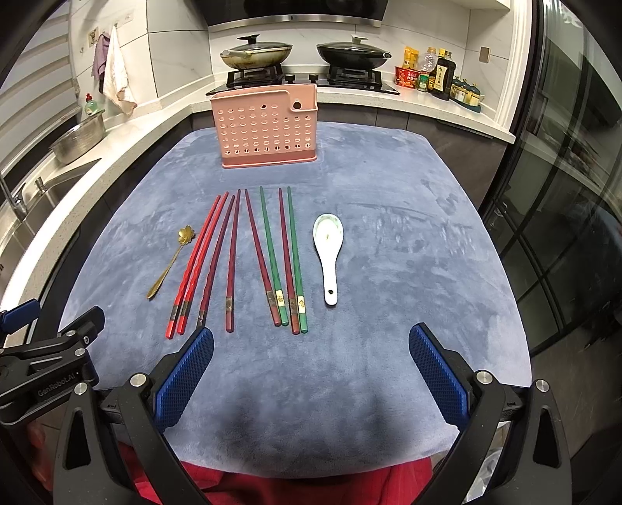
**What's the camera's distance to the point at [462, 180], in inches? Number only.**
35.2

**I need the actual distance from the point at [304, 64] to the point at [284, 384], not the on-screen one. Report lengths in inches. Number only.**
55.5

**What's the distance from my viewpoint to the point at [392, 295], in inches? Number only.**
10.2

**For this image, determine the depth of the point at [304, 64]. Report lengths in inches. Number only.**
38.5

